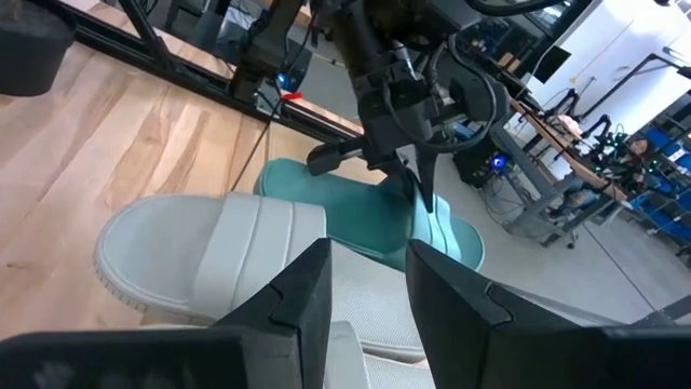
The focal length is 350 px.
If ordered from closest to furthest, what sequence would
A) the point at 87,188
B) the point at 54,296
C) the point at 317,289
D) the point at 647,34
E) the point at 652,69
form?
the point at 317,289 → the point at 54,296 → the point at 87,188 → the point at 652,69 → the point at 647,34

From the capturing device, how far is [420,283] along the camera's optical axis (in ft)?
0.305

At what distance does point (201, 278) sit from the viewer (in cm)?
19.5

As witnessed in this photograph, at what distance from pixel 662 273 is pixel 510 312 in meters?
6.585

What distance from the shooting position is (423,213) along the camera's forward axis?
33.6 centimetres

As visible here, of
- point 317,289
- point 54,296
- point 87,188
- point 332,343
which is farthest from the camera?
point 87,188

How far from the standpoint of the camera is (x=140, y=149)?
19.47 inches

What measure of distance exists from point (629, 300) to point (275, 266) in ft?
15.830

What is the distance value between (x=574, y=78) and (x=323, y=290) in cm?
501.0

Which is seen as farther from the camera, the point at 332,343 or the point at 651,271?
the point at 651,271

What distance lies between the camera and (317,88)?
3.313 metres

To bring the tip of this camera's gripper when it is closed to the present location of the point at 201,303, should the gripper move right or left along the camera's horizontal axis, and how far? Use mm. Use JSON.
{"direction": "left", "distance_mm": 88}

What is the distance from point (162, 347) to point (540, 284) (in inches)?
133.05

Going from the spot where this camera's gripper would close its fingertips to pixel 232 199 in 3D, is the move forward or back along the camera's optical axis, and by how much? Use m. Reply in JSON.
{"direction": "forward", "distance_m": 0.135}

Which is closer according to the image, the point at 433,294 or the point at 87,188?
the point at 433,294

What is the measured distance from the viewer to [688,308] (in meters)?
2.213

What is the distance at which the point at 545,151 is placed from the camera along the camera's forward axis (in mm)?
3420

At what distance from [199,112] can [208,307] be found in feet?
1.693

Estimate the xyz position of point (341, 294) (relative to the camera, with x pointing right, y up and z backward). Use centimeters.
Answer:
(-0.1, -7.6, -26.1)

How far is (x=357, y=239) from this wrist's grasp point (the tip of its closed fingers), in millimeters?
209

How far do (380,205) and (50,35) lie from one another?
44.8 centimetres

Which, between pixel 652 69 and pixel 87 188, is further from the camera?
pixel 652 69

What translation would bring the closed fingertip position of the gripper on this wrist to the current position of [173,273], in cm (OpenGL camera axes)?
(-11.1, -3.0, -9.9)

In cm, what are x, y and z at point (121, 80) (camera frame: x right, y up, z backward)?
(-36.5, 18.3, -57.5)

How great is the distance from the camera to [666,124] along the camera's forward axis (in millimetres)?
3991

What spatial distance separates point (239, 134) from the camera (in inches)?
25.54

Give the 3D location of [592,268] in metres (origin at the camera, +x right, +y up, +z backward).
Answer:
(2.758, -0.849, -3.855)
